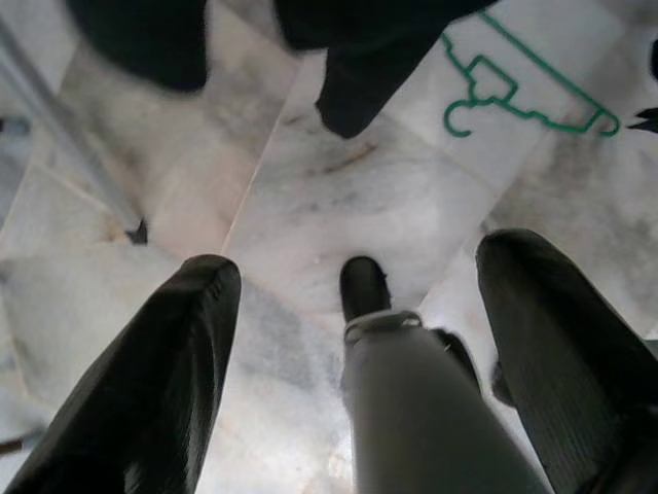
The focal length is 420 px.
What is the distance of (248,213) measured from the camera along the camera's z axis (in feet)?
1.999

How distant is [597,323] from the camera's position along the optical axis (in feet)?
0.211

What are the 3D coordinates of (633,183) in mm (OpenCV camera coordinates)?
(435, -89, 599)

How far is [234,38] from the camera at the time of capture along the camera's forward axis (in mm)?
591

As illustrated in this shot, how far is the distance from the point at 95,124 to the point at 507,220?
60.7cm

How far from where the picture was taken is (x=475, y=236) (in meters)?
0.609

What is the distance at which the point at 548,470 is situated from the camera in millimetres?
74

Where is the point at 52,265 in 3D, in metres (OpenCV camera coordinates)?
(-0.407, 0.028, 0.614)

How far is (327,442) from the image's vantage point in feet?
2.045

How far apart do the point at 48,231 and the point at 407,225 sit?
0.522 m

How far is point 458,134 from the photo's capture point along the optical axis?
598 mm

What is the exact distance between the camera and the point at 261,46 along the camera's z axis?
1.942 ft

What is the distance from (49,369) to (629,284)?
0.863 m

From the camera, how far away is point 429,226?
60.8 cm

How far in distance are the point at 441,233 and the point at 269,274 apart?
256 millimetres

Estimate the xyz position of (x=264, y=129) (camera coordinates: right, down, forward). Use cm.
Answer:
(-9.4, -16.7, 60.1)

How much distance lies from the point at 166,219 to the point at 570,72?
0.612 m

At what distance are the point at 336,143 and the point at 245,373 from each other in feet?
1.184
